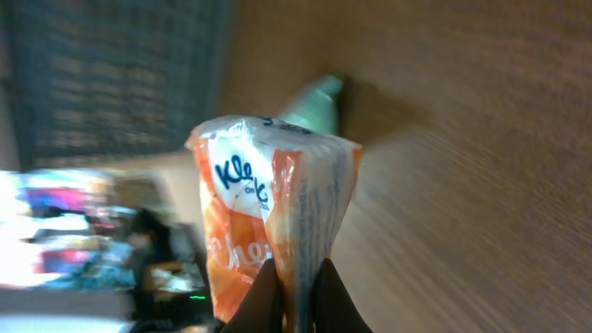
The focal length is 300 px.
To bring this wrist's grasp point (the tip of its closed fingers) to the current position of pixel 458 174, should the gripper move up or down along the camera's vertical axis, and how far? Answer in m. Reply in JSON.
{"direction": "up", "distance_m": 0.029}

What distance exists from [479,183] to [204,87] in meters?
0.447

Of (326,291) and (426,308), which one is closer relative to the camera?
(326,291)

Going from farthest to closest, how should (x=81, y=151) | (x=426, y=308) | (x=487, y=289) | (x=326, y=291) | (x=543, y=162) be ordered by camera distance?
1. (x=81, y=151)
2. (x=426, y=308)
3. (x=487, y=289)
4. (x=543, y=162)
5. (x=326, y=291)

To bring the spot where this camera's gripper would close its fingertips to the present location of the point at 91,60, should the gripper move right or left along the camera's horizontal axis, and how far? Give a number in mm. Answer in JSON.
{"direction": "left", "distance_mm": 266}

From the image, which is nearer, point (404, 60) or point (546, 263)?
point (546, 263)

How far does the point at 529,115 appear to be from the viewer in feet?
0.553

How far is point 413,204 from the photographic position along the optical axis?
229mm

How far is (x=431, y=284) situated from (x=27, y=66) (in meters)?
0.492

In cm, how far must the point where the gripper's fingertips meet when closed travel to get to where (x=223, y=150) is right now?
5.3

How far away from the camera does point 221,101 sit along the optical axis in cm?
52.1

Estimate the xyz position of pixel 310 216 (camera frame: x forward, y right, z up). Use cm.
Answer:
(8.0, 0.5, -1.4)

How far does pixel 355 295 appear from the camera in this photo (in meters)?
0.278

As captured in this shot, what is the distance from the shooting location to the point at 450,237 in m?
0.206

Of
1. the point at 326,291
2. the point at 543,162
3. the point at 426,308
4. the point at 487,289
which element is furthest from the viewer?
the point at 426,308

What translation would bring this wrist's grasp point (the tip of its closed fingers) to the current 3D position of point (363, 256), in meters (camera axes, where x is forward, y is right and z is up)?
(0.175, 0.063, -0.047)

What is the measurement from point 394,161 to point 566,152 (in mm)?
106

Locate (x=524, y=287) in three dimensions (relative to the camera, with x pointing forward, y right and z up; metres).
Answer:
(0.172, 0.134, -0.071)

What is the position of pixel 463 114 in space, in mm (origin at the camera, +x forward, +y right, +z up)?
(198, 113, 34)

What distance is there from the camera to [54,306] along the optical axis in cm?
38.1

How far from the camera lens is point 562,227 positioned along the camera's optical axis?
0.158 meters

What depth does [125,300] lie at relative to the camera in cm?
44.2

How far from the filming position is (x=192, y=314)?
504 mm

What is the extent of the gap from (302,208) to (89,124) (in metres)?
0.474

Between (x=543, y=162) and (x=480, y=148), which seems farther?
(x=480, y=148)

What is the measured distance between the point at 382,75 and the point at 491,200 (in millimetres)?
126

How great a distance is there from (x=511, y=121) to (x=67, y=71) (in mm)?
480
